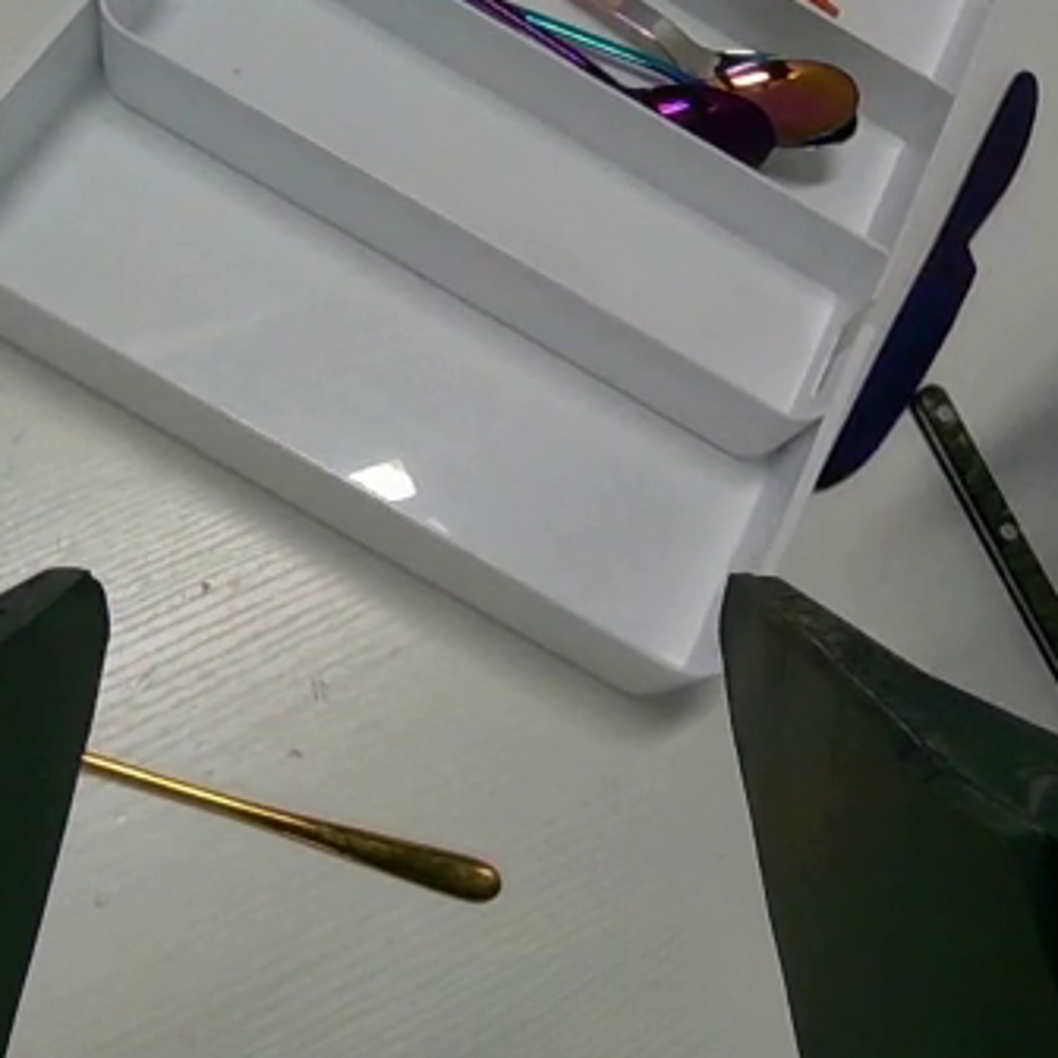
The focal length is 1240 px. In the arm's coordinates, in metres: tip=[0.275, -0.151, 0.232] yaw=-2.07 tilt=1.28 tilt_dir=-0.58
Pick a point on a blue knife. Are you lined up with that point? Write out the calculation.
Blue knife: pixel (927, 316)
Spot straight below the gripper: (252, 810)
Error right in the picture: about 0.234 m
Error up in the picture: about 0.180 m
Picture right, in the arm's axes = (cos(yaw), sin(yaw)) = (cos(-2.07), sin(-2.07)) = (-0.479, -0.878)
Picture up, in the arm's axes = (-sin(yaw), cos(yaw)) = (0.878, -0.479)
Move = error right * picture right + error up * picture up = 0.234 * (-0.479, -0.878) + 0.180 * (0.878, -0.479) = (0.046, -0.292) m
Goal = tip + move = (0.275, -0.151) + (0.046, -0.292) = (0.321, -0.443) m
Length of the move = sqrt(0.046^2 + (-0.292)^2) = 0.296 m
Lined up (within 0.02 m)? 0.296 >= 0.02, so no
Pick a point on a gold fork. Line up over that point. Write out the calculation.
Gold fork: pixel (429, 867)
Spot straight below the gripper: (252, 810)
Error right in the picture: about 0.052 m
Error up in the picture: about -0.015 m
Picture right, in the arm's axes = (cos(yaw), sin(yaw)) = (cos(-2.07), sin(-2.07)) = (-0.479, -0.878)
Picture up, in the arm's axes = (-sin(yaw), cos(yaw)) = (0.878, -0.479)
Move = error right * picture right + error up * picture up = 0.052 * (-0.479, -0.878) + (-0.015) * (0.878, -0.479) = (-0.038, -0.038) m
Goal = tip + move = (0.275, -0.151) + (-0.038, -0.038) = (0.237, -0.189) m
Length of the move = sqrt((-0.038)^2 + (-0.038)^2) = 0.054 m
Lined up to begin with (within 0.02 m)? 0.054 >= 0.02, so no
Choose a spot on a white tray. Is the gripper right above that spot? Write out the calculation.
White tray: pixel (297, 206)
Spot straight below the gripper: (252, 810)
Error right in the picture: about 0.002 m
Error up in the picture: about 0.193 m
Picture right, in the arm's axes = (cos(yaw), sin(yaw)) = (cos(-2.07), sin(-2.07)) = (-0.479, -0.878)
Picture up, in the arm's axes = (-sin(yaw), cos(yaw)) = (0.878, -0.479)
Move = error right * picture right + error up * picture up = 0.002 * (-0.479, -0.878) + 0.193 * (0.878, -0.479) = (0.168, -0.094) m
Goal = tip + move = (0.275, -0.151) + (0.168, -0.094) = (0.443, -0.245) m
Length of the move = sqrt(0.168^2 + (-0.094)^2) = 0.193 m
Lined up (within 0.02 m)? 0.193 >= 0.02, so no
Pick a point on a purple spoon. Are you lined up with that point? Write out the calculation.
Purple spoon: pixel (703, 111)
Spot straight below the gripper: (252, 810)
Error right in the picture: about 0.139 m
Error up in the picture: about 0.235 m
Picture right, in the arm's axes = (cos(yaw), sin(yaw)) = (cos(-2.07), sin(-2.07)) = (-0.479, -0.878)
Picture up, in the arm's axes = (-sin(yaw), cos(yaw)) = (0.878, -0.479)
Move = error right * picture right + error up * picture up = 0.139 * (-0.479, -0.878) + 0.235 * (0.878, -0.479) = (0.140, -0.235) m
Goal = tip + move = (0.275, -0.151) + (0.140, -0.235) = (0.415, -0.386) m
Length of the move = sqrt(0.140^2 + (-0.235)^2) = 0.274 m
Lined up (within 0.02 m)? 0.274 >= 0.02, so no
